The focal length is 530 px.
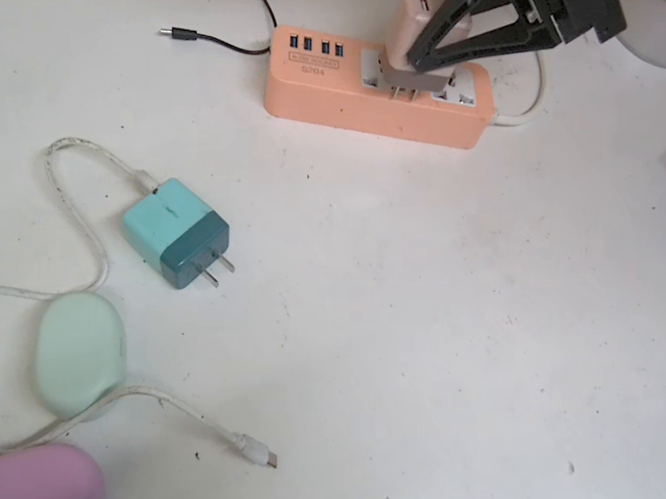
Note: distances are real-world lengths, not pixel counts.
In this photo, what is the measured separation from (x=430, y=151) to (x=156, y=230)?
0.666ft

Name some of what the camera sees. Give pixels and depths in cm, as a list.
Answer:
- mint case (79, 353): 25.0 cm

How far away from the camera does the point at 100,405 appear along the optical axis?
0.238 metres

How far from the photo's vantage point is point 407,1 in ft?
1.068

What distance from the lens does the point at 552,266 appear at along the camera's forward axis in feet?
1.200

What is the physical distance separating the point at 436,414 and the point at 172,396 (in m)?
0.145

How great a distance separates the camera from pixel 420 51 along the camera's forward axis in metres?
0.332

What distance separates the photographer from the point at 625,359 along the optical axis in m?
0.343

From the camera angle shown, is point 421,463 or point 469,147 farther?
point 469,147

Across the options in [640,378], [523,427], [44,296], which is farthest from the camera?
[640,378]

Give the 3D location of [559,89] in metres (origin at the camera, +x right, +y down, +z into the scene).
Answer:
(0.185, -0.120, 0.455)

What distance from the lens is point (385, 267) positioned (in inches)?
13.17

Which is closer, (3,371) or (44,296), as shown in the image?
(3,371)

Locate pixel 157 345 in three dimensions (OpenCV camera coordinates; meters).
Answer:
(-0.094, 0.050, 0.279)

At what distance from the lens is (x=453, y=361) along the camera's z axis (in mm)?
314

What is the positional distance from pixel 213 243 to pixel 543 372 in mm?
211

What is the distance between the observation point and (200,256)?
28.8cm

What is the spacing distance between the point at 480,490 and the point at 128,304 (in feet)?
0.702
